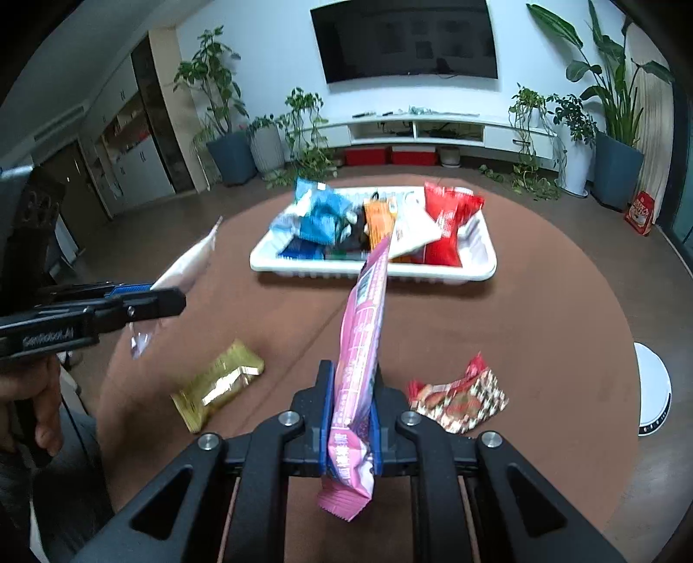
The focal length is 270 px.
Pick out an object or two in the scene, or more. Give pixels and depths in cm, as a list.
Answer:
- white tray [484,269]: 23.9 cm
- red patterned packet [459,400]: 16.8 cm
- gold packet [217,385]: 21.5 cm
- pink packet [361,329]: 9.6 cm

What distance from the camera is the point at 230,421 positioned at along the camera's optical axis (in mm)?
202

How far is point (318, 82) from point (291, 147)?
0.792 m

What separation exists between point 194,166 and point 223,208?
3.866 feet

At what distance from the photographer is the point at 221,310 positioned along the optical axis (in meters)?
0.311

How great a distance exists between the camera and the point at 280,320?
11.04 inches

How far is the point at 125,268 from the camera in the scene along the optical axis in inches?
70.43

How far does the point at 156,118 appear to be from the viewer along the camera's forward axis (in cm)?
204.5

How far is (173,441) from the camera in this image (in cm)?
18.9

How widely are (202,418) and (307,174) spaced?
220.5cm

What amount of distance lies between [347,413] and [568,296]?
29.6 cm

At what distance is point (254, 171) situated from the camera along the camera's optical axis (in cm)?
244.6

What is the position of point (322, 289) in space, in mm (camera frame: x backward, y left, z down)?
(-303, 30, -12)

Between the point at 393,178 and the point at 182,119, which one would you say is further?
the point at 182,119

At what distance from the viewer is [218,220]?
1901 mm

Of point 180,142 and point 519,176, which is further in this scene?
point 180,142

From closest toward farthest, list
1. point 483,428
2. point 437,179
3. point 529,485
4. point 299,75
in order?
1. point 529,485
2. point 483,428
3. point 437,179
4. point 299,75

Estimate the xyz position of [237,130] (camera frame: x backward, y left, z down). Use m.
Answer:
(-2.079, 1.099, -1.694)
